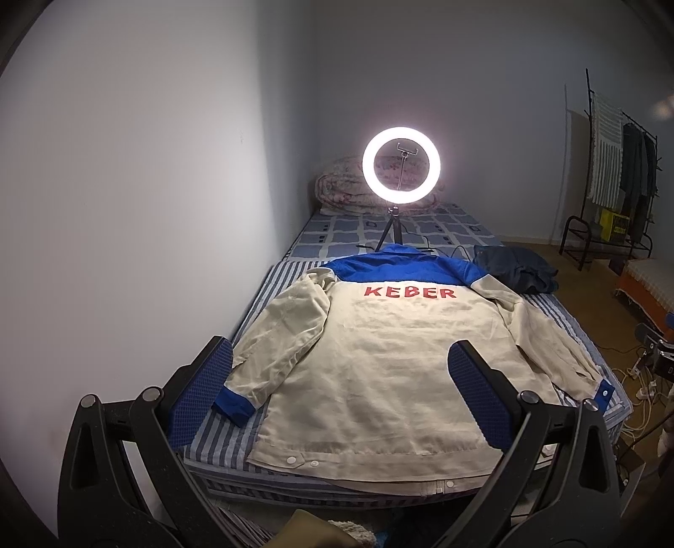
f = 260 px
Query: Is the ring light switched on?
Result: Yes, it is glowing.
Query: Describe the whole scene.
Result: A cream jacket with blue shoulders and red lettering is spread out on a bed with striped bedding, with a lit ring light on a tripod behind it. A bundled patterned blanket lies at the far end of the bed, and a dark rack with hanging clothes stands on the right side of the room. Two dark gripper fingers with blue pads reach in from the bottom of the view.
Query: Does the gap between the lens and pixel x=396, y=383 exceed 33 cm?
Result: yep
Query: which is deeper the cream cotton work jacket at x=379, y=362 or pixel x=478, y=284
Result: Pixel x=478, y=284 lies farther out.
